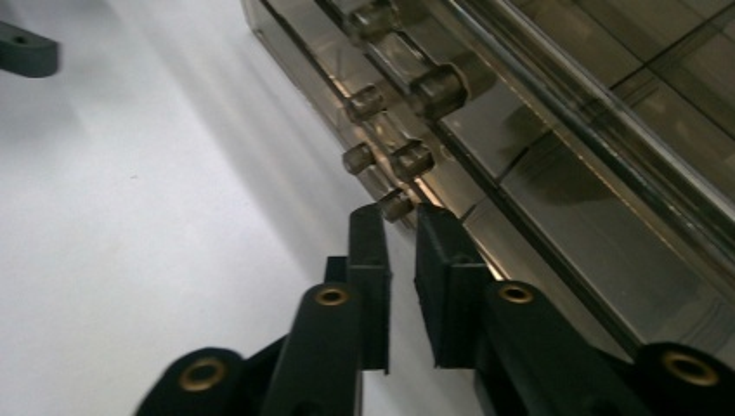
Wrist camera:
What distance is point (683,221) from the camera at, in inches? Around 2.4 inches.
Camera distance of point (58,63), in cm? Around 16.0 centimeters.
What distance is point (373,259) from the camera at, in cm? Around 7.7 centimeters.
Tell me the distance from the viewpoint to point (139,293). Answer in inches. Around 5.9 inches.
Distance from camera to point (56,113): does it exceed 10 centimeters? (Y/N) Y.
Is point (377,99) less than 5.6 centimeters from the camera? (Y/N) N.
